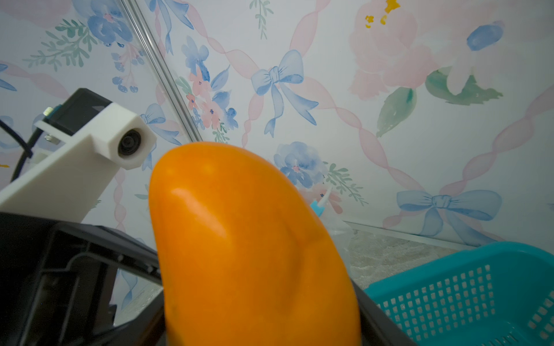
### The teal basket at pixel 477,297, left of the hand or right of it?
right

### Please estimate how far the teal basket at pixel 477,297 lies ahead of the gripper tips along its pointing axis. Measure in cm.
10.8

